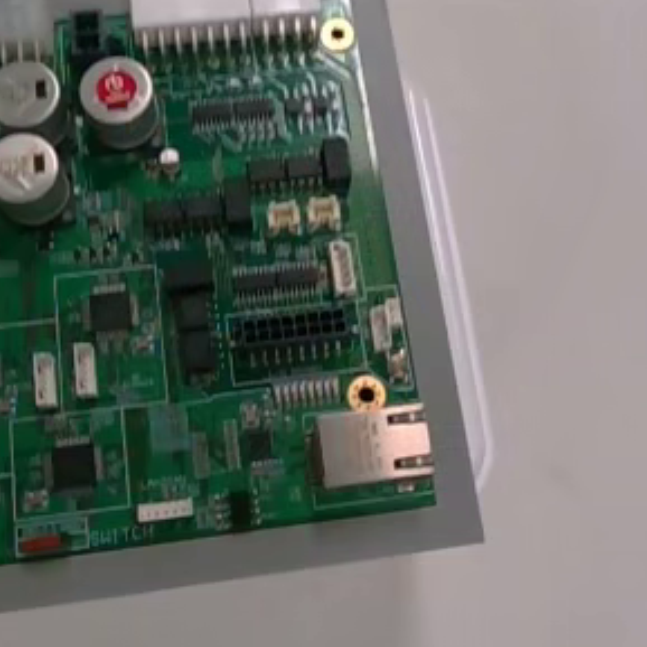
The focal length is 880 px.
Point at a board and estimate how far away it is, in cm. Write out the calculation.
Position in the image: (238, 310)
Endpoints: (64, 18), (120, 548)
Apparent span = √((120 - 64)² + (548 - 18)²) = 533 px
Real span ≈ 13.9 cm
Distance from the camera = focal length · real span / apparent span = 880 · 13.9 / 533 = 22.9 cm
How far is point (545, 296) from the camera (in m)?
0.369
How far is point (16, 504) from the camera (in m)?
0.203
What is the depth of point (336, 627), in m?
0.331
